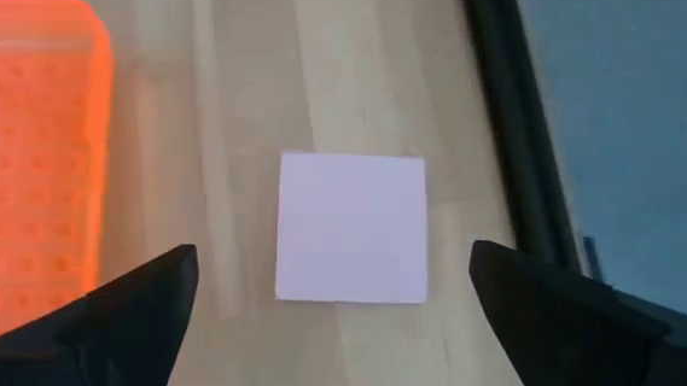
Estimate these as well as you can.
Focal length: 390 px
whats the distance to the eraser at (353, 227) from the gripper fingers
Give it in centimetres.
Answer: approximately 9.8 centimetres
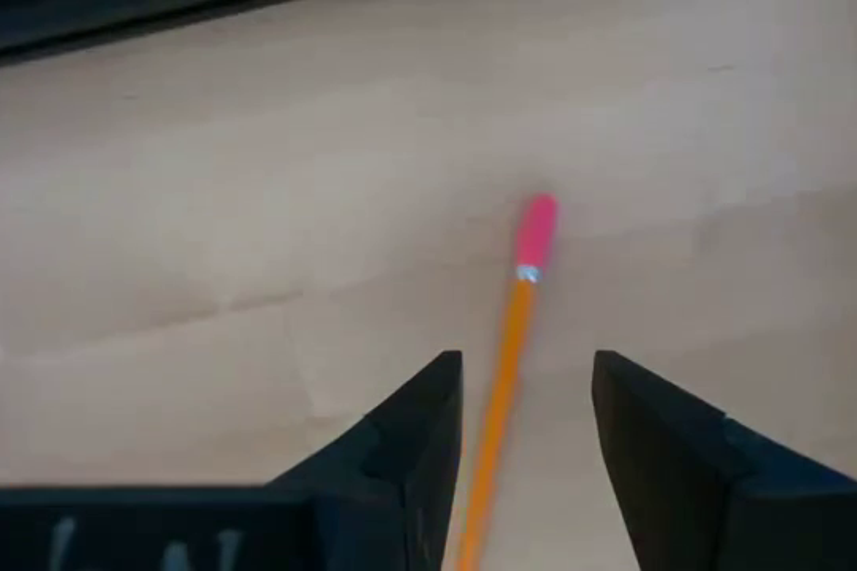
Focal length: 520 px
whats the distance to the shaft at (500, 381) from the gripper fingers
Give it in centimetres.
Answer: approximately 8.7 centimetres
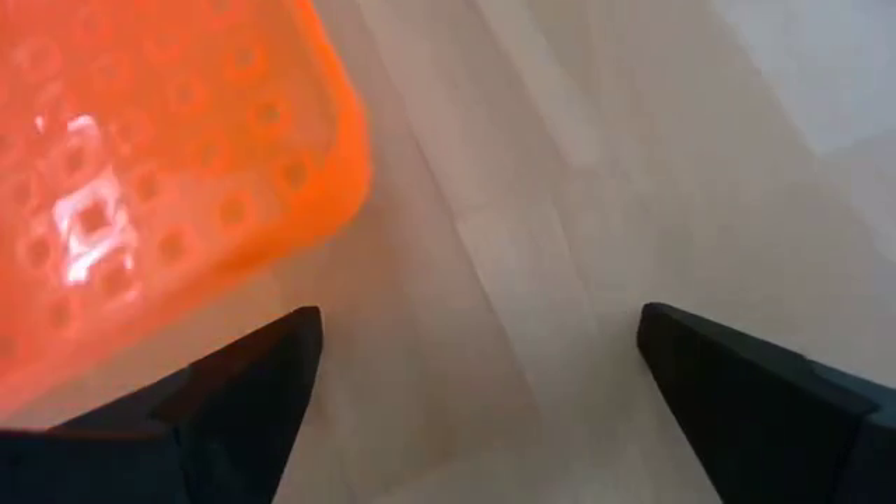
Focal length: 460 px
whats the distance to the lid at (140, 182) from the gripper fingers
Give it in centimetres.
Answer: approximately 10.6 centimetres
